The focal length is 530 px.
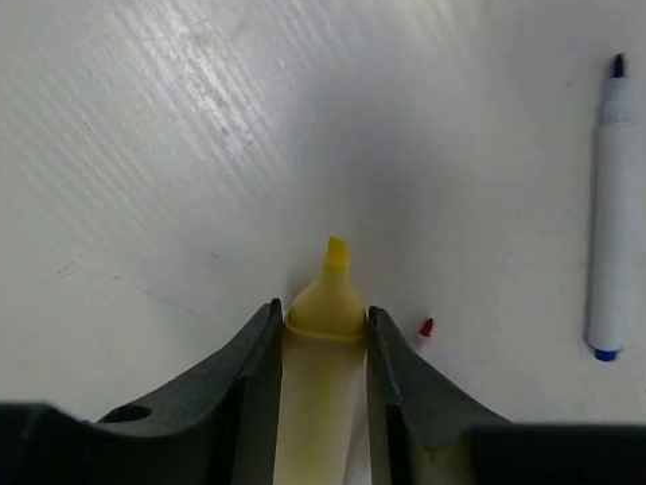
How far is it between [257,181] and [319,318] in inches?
1.69

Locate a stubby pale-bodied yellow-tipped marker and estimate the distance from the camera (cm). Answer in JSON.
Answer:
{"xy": [320, 387], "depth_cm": 14.8}

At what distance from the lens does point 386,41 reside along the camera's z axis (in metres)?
0.136

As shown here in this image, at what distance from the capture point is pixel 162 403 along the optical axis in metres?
0.079

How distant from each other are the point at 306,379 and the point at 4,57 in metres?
0.119

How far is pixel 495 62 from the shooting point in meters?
0.136

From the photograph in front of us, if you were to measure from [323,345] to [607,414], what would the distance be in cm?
10.5

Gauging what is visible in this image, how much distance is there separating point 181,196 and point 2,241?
5.9 cm

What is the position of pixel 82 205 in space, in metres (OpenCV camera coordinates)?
(-0.070, -0.011, 0.158)

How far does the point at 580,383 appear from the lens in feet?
0.553

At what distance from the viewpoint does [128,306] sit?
169 millimetres

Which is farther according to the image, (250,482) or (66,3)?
(66,3)

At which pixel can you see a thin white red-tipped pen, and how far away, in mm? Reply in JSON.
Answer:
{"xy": [421, 330], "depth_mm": 161}

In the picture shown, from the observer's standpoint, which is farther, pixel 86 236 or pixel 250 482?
pixel 86 236

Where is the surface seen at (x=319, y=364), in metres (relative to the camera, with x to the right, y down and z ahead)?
(-0.001, 0.034, 0.146)

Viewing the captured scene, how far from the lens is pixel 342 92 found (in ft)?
0.465

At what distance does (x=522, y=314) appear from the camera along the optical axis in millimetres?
161

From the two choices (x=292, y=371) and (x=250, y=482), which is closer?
(x=250, y=482)

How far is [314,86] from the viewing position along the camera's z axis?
142mm
